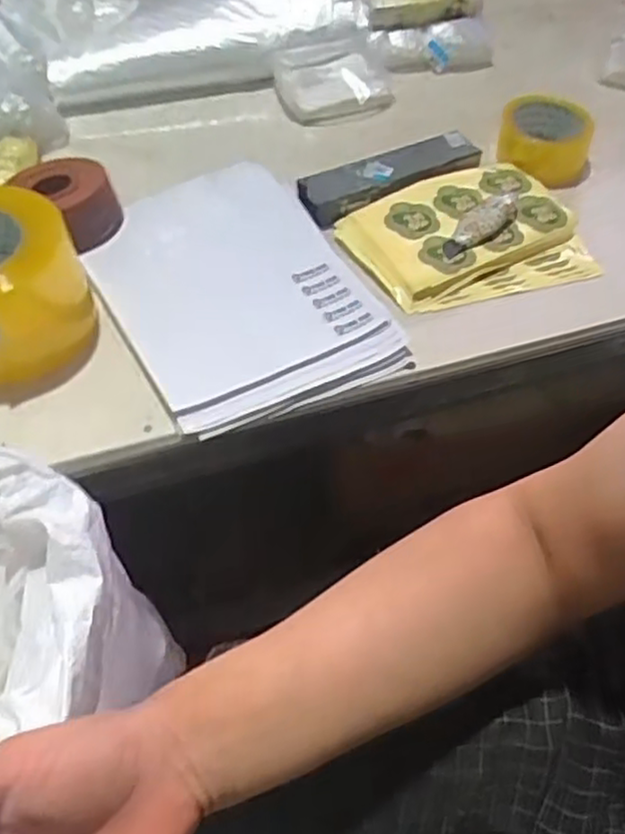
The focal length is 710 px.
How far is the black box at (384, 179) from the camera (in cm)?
74.2
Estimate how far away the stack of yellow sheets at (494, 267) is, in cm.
70.2
